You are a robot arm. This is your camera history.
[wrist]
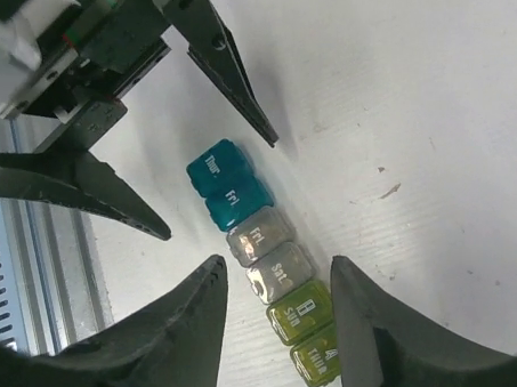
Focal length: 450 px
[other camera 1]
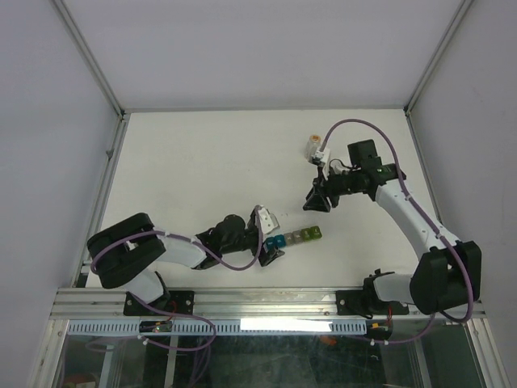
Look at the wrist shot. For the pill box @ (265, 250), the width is 3 centimetres.
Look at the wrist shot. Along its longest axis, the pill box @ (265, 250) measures 4 centimetres.
